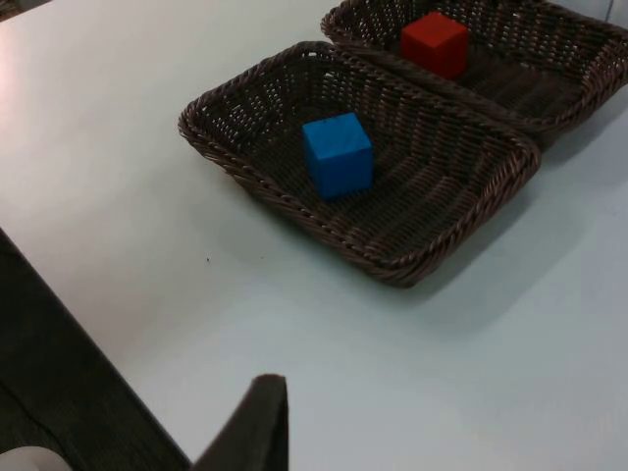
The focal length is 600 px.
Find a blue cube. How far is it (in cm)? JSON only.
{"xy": [339, 153], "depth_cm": 50.8}
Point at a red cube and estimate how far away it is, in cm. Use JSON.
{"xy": [434, 41], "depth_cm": 59.9}
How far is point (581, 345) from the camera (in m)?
0.440
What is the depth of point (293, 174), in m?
0.568
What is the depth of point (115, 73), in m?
0.730
